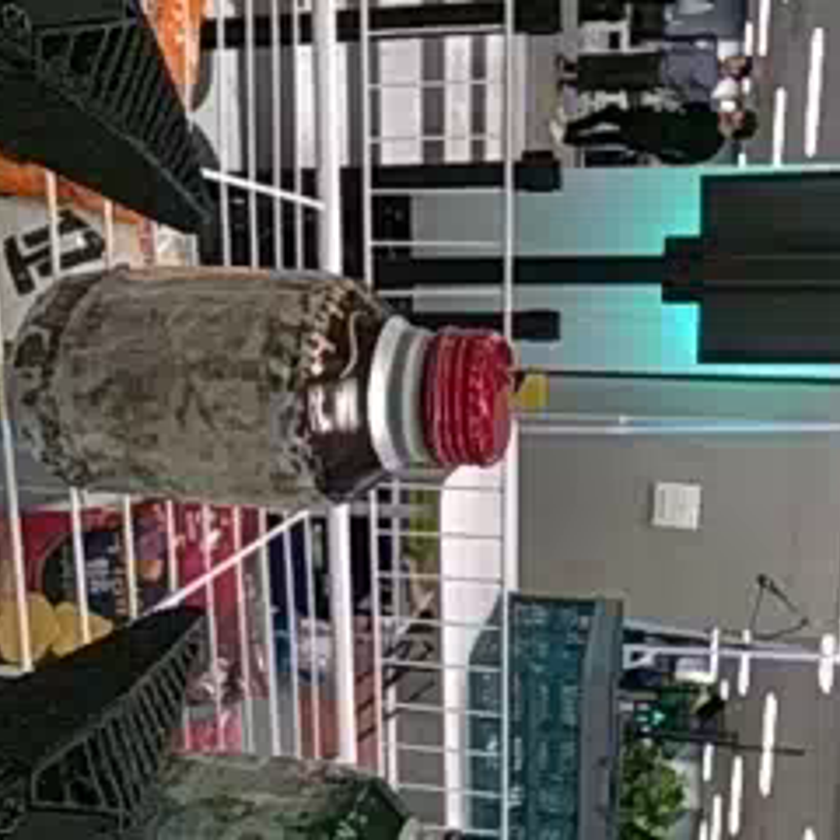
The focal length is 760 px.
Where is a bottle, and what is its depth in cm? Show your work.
Pixel: (204, 383)
Edge pixels: (8, 367), (507, 406)
Size in pixels = √((507 − 8)² + (406 − 367)²) = 501 px
Physical size ≈ 13.4 cm
Distance from the camera = focal length × physical size ÷ size in pixels = 760 × 13.4 ÷ 501 = 20.3 cm
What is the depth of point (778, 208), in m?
1.265
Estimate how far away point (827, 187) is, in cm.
125.2
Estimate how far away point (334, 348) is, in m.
0.188
